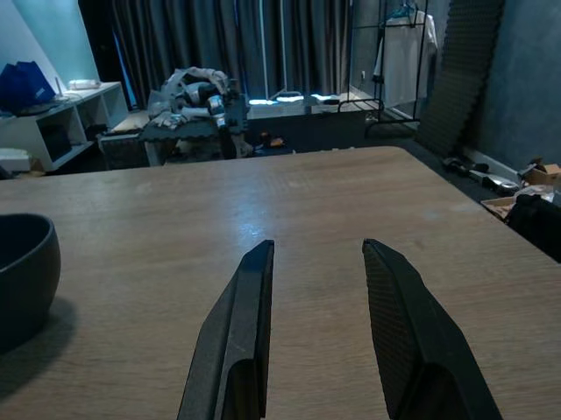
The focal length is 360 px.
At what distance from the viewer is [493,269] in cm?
25.5

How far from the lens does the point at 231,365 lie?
0.063 meters

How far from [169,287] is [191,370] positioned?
202 millimetres

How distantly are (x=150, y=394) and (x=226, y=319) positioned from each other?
14.4 cm

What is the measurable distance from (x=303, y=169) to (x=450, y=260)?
0.712 ft

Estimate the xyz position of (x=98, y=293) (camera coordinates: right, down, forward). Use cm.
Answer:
(-13.5, 6.2, 25.8)

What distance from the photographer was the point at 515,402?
0.166 metres

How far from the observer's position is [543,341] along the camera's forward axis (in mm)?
197

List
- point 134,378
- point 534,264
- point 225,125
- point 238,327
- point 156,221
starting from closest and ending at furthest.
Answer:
point 238,327
point 134,378
point 534,264
point 156,221
point 225,125

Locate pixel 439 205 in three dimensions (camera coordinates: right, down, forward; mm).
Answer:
(153, -3, 345)

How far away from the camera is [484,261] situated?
0.867 feet

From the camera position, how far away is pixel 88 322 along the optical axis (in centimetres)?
23.4

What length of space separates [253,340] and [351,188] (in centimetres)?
33.3

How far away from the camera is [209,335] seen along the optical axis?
2.83 inches

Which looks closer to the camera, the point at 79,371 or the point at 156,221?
the point at 79,371

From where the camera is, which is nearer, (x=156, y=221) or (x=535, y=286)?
(x=535, y=286)

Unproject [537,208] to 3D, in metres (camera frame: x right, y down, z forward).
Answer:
(0.891, 0.000, 1.234)

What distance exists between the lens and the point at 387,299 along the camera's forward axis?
8.3 cm

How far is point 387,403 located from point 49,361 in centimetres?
21.3

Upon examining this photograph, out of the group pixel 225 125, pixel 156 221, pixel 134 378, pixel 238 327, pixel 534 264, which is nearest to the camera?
pixel 238 327

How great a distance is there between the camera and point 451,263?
0.863 ft

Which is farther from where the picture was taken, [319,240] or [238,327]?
[319,240]

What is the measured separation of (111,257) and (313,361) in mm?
200
